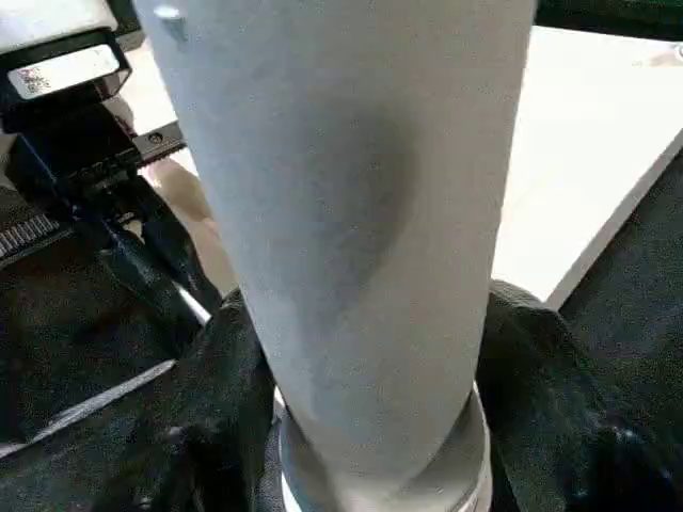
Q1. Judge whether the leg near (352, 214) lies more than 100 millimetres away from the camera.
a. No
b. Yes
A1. a

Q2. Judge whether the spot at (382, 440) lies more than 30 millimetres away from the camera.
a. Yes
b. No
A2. a

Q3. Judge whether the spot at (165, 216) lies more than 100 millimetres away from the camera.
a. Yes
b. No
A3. a

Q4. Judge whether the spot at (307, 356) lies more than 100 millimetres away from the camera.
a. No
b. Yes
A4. a

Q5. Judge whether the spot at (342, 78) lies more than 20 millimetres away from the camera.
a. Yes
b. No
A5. a

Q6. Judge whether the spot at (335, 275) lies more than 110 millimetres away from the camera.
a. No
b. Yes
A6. a

